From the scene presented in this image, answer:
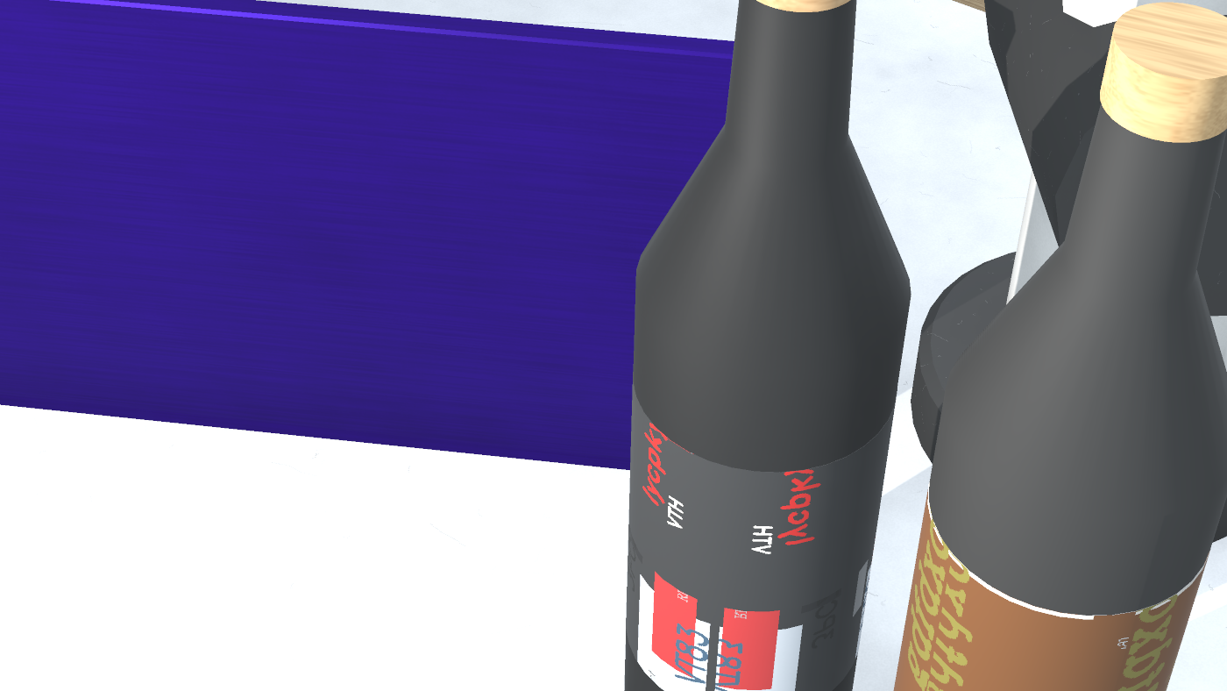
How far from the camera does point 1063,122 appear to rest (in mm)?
640

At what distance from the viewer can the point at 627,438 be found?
75.6cm

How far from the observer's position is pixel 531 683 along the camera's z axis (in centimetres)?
69.9

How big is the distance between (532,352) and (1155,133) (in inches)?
12.32

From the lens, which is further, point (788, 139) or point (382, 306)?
point (382, 306)

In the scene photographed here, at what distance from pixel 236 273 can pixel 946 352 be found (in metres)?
0.263

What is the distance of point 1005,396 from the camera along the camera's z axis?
1.675 ft

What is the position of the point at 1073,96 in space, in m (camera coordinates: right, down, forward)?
(0.142, -0.077, 0.637)

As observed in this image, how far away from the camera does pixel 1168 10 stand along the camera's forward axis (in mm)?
464

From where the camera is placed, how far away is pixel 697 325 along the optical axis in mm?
544

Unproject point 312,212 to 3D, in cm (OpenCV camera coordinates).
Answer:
(-10.0, -4.4, 68.7)

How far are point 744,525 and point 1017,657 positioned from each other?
0.085 meters

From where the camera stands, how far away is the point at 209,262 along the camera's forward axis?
2.337 feet

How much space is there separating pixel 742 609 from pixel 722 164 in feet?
0.474

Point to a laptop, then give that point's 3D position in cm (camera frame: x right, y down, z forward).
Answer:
(338, 218), at (-9.2, -4.2, 68.7)

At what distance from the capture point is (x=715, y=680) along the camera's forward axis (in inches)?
24.78

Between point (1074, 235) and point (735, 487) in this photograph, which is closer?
point (1074, 235)

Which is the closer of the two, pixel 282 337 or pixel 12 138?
pixel 12 138
